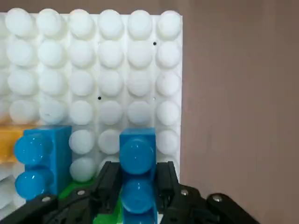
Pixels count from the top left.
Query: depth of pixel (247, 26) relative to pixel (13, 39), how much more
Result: Close to 3.3 cm.
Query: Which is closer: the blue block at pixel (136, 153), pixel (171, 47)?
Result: The blue block at pixel (136, 153) is closer to the camera.
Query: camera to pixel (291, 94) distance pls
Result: It's about 23.4 cm away.
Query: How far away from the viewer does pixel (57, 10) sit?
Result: Maybe 21.9 cm.
